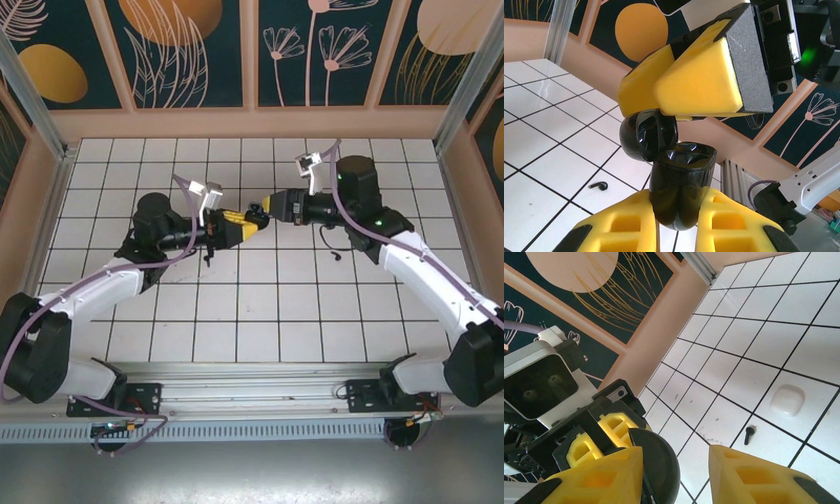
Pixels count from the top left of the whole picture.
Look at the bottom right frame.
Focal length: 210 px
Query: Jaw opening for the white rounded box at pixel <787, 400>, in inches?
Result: 1.9 in.
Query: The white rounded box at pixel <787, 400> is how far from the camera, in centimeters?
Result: 35.4 cm.
